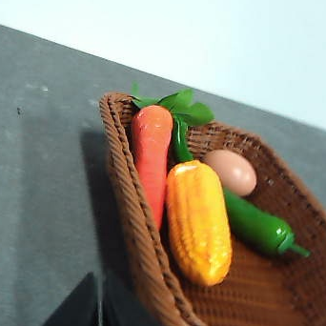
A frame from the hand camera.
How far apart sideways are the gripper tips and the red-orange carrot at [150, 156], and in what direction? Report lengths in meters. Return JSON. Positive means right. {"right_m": 0.042}
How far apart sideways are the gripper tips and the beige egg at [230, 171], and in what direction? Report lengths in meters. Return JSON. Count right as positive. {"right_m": 0.128}
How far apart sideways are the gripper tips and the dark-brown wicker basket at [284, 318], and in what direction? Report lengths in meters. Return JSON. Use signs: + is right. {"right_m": 0.136}
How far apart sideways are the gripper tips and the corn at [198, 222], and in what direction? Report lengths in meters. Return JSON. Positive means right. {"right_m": 0.068}
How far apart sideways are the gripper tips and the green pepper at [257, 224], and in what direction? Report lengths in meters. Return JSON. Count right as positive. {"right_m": 0.133}
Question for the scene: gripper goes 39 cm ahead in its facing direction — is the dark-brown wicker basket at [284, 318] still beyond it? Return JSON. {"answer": false}
